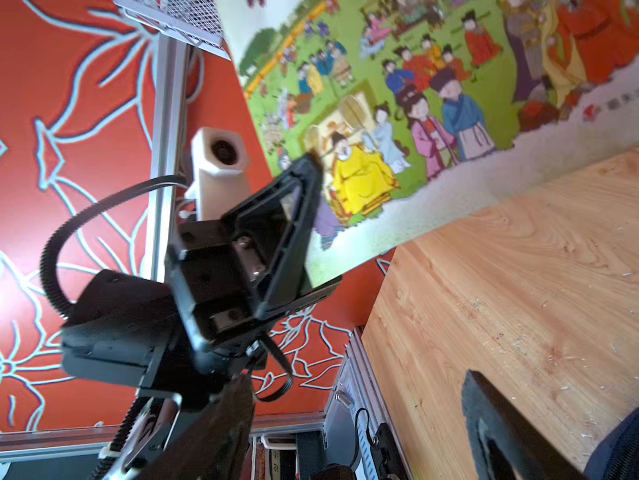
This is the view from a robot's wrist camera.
- the zipper at (622, 465) relative to gripper: right: 17.3 cm, down: 11.9 cm and forward: 2.9 cm
